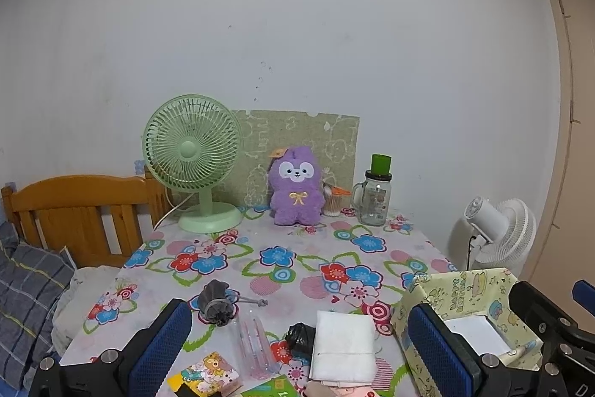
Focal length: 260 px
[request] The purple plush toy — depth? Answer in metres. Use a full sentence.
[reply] From where the picture was taken, the purple plush toy is about 0.652 metres away.
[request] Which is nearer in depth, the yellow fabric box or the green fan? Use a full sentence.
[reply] Looking at the yellow fabric box and the green fan, what sits nearer the lens is the yellow fabric box.
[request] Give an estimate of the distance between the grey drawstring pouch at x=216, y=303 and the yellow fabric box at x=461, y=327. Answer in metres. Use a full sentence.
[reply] A straight line from the grey drawstring pouch to the yellow fabric box would be 0.370 metres long.
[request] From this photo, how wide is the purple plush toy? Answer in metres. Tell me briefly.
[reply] In reality, the purple plush toy is 0.130 metres wide.
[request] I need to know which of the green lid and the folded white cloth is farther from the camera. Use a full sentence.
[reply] Depth comparison of the green lid and the folded white cloth: the farther is the green lid.
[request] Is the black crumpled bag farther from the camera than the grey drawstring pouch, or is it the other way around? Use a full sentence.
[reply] From the camera's viewpoint, the farther of the black crumpled bag and the grey drawstring pouch is the grey drawstring pouch.
